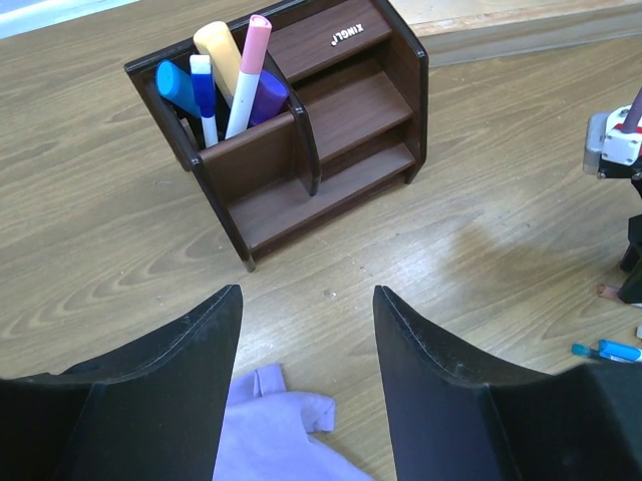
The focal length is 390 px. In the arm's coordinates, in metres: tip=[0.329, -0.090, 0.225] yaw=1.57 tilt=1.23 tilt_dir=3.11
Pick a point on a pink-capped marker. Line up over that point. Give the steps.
Pink-capped marker: pixel (259, 29)
Where the gripper would land: (303, 348)
Error right in the image ≈ -0.026 m
Error up in the image ≈ 0.149 m
Image right, in the arm's axes = (cos(yaw), sin(yaw)) = (cos(1.57), sin(1.57)) = (0.001, 1.000)
Image up, in the arm's axes = (-sin(yaw), cos(yaw)) = (-1.000, 0.001)
Move = error right × image right + error up × image up = -0.026 × (0.001, 1.000) + 0.149 × (-1.000, 0.001) = (-0.149, -0.026) m
Goal = tip + move = (0.329, -0.090) + (-0.149, -0.026) = (0.180, -0.116) m
Distance to move = √((-0.149)² + (-0.026)²) = 0.151 m
Lined up before the move (within 0.02 m)? 0.151 ≥ 0.02, so no
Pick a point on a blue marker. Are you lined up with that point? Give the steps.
Blue marker: pixel (199, 62)
Where the gripper would land: (303, 348)
Error right in the image ≈ -0.066 m
Error up in the image ≈ 0.152 m
Image right, in the arm's axes = (cos(yaw), sin(yaw)) = (cos(1.57), sin(1.57)) = (0.001, 1.000)
Image up, in the arm's axes = (-sin(yaw), cos(yaw)) = (-1.000, 0.001)
Move = error right × image right + error up × image up = -0.066 × (0.001, 1.000) + 0.152 × (-1.000, 0.001) = (-0.152, -0.066) m
Goal = tip + move = (0.329, -0.090) + (-0.152, -0.066) = (0.177, -0.156) m
Distance to move = √((-0.152)² + (-0.066)²) = 0.166 m
Lined up (within 0.02 m)? 0.166 ≥ 0.02, so no
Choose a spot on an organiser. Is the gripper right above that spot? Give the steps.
Organiser: pixel (348, 135)
Where the gripper would land: (303, 348)
Error right in the image ≈ 0.034 m
Error up in the image ≈ 0.154 m
Image right, in the arm's axes = (cos(yaw), sin(yaw)) = (cos(1.57), sin(1.57)) = (0.001, 1.000)
Image up, in the arm's axes = (-sin(yaw), cos(yaw)) = (-1.000, 0.001)
Move = error right × image right + error up × image up = 0.034 × (0.001, 1.000) + 0.154 × (-1.000, 0.001) = (-0.154, 0.034) m
Goal = tip + move = (0.329, -0.090) + (-0.154, 0.034) = (0.175, -0.056) m
Distance to move = √((-0.154)² + 0.034²) = 0.158 m
Lined up (within 0.02 m)? 0.158 ≥ 0.02, so no
